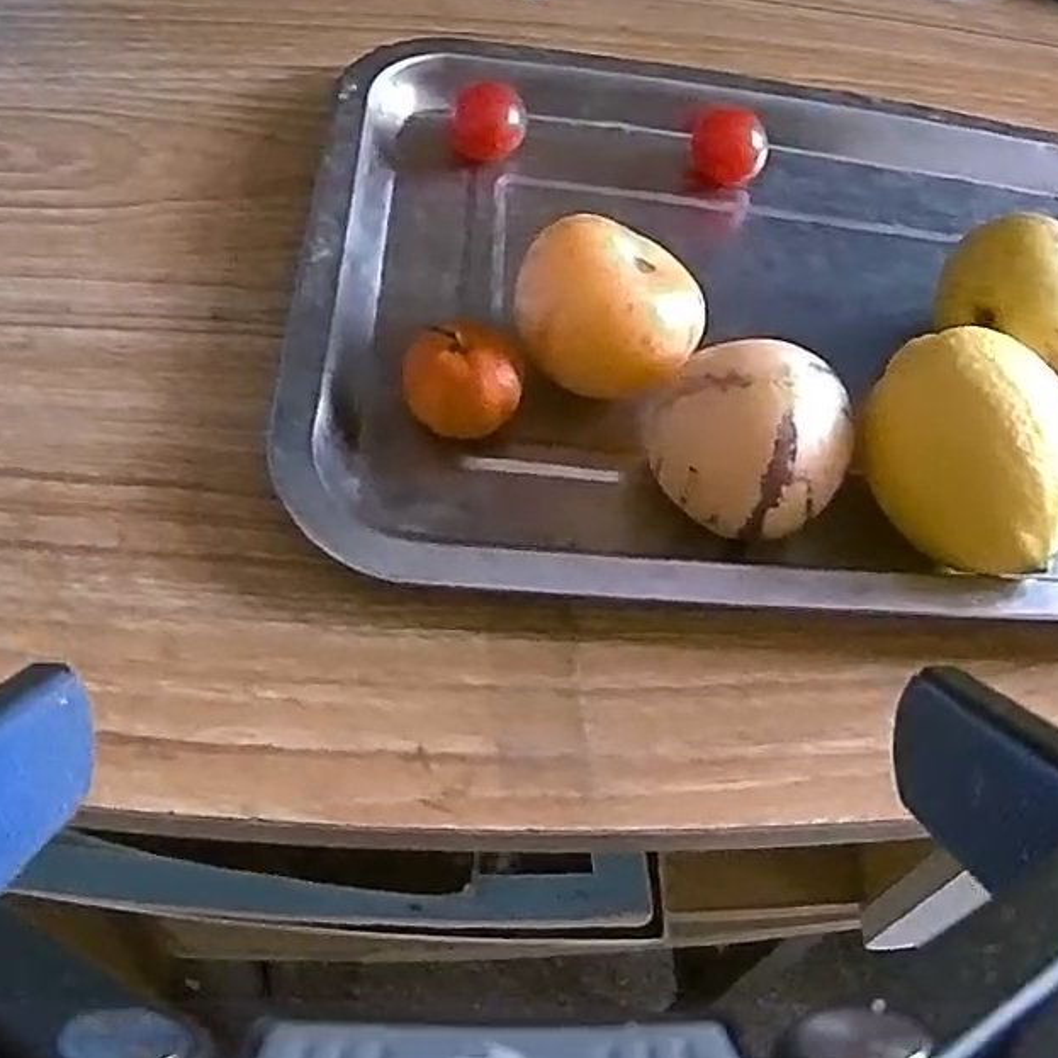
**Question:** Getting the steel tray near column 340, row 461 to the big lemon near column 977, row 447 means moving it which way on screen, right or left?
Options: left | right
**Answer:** right

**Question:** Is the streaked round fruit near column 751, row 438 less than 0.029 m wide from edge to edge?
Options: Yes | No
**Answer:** No

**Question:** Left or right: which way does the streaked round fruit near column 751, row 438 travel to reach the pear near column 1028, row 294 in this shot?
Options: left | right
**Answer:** right

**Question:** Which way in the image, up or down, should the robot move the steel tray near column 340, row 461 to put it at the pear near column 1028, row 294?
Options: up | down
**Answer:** up

